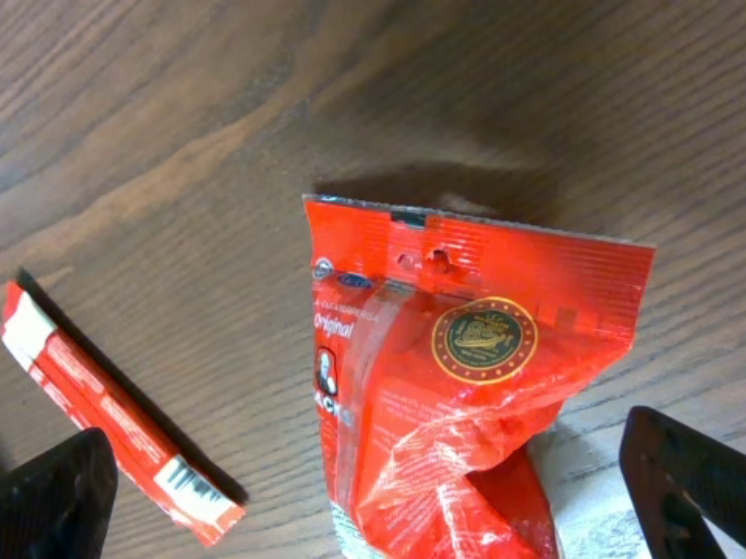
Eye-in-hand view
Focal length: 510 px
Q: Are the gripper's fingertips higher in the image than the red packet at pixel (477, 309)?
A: no
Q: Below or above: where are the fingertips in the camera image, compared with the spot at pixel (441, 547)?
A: above
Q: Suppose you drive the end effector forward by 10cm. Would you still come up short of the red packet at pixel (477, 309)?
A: no
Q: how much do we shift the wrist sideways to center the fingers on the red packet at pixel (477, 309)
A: right 1.3in
